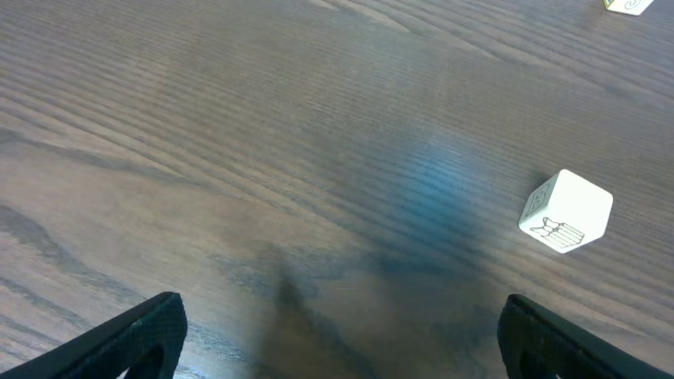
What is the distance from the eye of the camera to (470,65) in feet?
0.863

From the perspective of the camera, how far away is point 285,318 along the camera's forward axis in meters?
0.169

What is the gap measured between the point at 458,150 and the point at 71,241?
23.0 cm

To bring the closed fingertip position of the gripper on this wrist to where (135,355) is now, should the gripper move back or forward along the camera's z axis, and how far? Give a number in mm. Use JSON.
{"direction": "back", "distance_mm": 21}

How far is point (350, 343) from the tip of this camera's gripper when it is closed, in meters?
0.083

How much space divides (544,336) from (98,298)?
18.8 centimetres

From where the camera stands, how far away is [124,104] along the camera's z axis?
0.219 m

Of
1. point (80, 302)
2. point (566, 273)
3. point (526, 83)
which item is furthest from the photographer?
point (526, 83)

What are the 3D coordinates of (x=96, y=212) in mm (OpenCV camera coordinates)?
(-133, 12, 185)

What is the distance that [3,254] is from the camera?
17.1 cm

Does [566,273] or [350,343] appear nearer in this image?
[350,343]

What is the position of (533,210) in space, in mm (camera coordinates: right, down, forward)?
(111, 12, 195)

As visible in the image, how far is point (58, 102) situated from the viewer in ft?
0.707

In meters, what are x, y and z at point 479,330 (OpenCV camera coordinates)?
(0.072, 0.072, 0.175)

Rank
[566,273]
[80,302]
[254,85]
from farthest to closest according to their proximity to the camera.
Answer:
[254,85] > [566,273] > [80,302]

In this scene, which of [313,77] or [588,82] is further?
[588,82]

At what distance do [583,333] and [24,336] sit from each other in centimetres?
21.7

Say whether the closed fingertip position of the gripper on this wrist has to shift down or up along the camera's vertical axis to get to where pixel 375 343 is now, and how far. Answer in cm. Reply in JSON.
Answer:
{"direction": "down", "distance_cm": 4.2}

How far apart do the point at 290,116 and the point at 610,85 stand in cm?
25.1

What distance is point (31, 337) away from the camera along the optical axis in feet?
0.513

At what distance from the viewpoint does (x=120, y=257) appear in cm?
17.6

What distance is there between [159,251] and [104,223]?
0.035m

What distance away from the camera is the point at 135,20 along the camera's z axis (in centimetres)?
25.5

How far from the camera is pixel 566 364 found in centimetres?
6.8

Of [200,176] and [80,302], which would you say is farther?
[200,176]

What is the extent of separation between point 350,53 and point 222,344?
211mm

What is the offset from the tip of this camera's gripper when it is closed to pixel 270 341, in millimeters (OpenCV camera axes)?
(-32, 39, 69)
